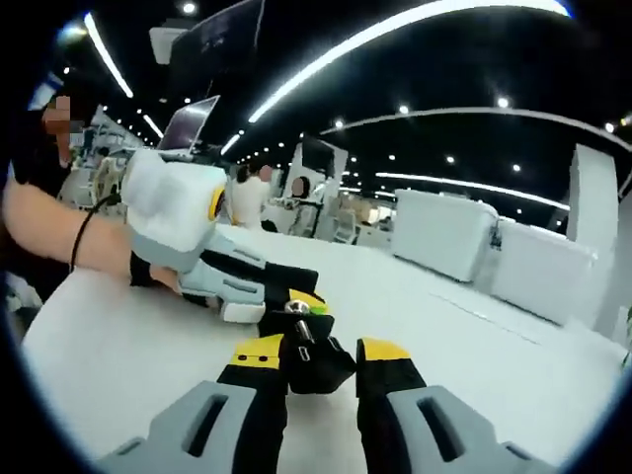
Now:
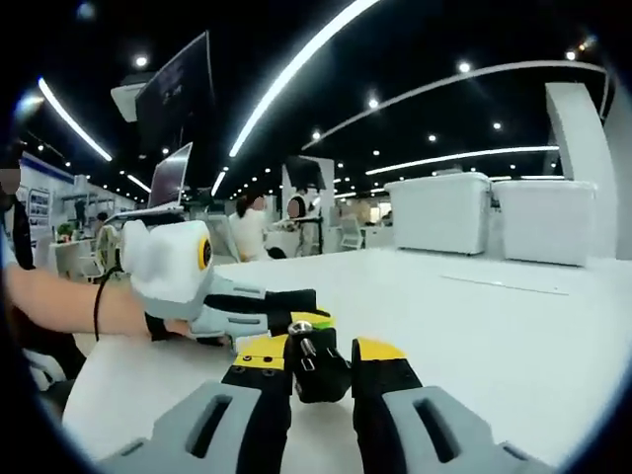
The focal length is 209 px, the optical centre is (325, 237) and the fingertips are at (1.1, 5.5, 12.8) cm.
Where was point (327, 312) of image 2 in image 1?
[322, 298]
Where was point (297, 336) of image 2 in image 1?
[293, 316]
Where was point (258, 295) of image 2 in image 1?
[257, 263]
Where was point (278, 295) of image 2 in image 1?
[279, 268]
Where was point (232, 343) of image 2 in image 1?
[221, 307]
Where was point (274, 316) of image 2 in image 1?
[271, 289]
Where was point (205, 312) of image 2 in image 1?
[199, 267]
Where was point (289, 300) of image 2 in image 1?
[289, 276]
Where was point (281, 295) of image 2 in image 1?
[282, 269]
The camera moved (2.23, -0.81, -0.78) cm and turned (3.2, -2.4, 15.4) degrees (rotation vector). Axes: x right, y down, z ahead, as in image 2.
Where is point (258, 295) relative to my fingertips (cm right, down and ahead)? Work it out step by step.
In image 1: (257, 263)
Lens distortion: too large to triangulate
Estimated depth ≈ 18.9 cm
Right of the camera ≈ -6.5 cm
Down from the camera ≈ 5.6 cm
Offset = (right, down, depth) - fingertips = (-6.5, 5.6, 18.9) - (1.1, 5.5, 12.8) = (-7.6, 0.1, 6.1) cm
Is that point where the fingertips would close? no
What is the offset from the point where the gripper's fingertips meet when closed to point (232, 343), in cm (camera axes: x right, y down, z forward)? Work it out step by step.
In image 1: (221, 307)
Lens distortion: too large to triangulate
Estimated depth ≈ 14.0 cm
Right of the camera ≈ -7.5 cm
Down from the camera ≈ 8.5 cm
Offset = (right, down, depth) - fingertips = (-7.5, 8.5, 14.0) - (1.1, 5.5, 12.8) = (-8.6, 3.0, 1.2) cm
Is that point where the fingertips would close? no
